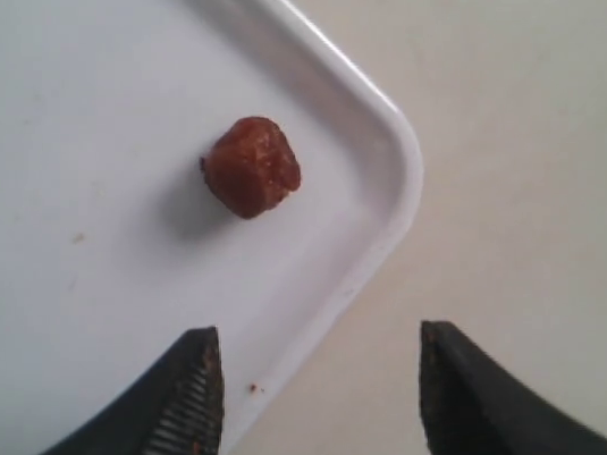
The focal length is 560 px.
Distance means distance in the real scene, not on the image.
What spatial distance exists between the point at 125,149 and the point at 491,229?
122 millimetres

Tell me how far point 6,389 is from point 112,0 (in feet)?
0.373

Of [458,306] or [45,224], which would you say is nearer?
[45,224]

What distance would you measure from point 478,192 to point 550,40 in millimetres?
54

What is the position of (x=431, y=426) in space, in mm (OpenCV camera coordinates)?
(25, 39, 112)

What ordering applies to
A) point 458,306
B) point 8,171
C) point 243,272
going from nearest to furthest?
point 8,171 < point 243,272 < point 458,306

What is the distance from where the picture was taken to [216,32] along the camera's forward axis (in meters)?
0.157

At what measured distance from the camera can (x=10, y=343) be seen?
16.2cm

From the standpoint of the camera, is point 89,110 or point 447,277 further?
point 447,277

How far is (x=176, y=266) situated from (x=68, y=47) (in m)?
0.067

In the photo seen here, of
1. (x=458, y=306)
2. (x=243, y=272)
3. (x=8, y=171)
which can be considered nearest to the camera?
(x=8, y=171)

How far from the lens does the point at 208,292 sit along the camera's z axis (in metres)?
0.172

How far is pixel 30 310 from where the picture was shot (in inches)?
6.36

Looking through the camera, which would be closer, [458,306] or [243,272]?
[243,272]

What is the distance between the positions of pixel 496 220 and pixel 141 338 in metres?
0.122

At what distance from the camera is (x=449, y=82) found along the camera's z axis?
0.177 meters

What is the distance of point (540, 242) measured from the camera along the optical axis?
0.648ft

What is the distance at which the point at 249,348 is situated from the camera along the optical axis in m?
0.179

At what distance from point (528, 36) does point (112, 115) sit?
0.430 ft

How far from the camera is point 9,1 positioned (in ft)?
0.473

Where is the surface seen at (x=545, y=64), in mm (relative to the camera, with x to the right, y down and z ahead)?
(80, -54, 183)

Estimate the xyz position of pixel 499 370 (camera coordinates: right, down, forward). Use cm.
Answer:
(3.3, 2.4, 9.3)

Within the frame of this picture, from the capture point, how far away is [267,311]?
0.178 metres
